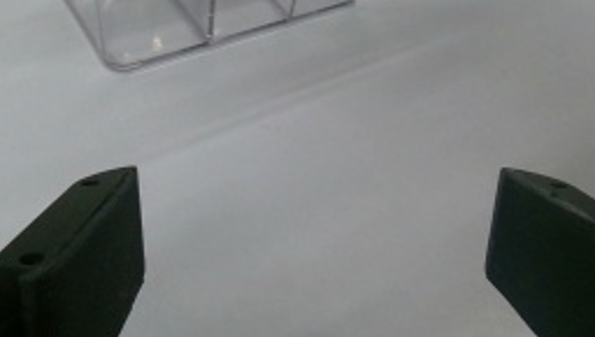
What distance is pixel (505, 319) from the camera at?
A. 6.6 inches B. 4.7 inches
A.
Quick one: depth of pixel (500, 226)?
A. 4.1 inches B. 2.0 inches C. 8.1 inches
A.
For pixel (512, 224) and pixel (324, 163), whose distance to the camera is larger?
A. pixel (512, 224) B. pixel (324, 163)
B.
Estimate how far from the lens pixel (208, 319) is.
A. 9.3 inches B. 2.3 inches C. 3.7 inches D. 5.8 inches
D.
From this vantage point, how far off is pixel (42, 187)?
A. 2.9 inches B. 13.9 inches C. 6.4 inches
C.
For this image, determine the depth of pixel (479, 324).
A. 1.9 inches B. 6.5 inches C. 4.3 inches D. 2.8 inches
B.
